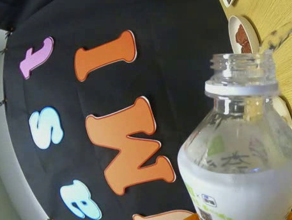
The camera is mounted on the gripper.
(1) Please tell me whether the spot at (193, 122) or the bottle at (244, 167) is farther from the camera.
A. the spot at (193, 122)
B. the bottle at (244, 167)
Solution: A
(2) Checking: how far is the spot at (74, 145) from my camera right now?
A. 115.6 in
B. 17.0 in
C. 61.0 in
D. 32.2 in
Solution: D
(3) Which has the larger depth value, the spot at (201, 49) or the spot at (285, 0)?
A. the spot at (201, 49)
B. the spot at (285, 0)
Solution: A
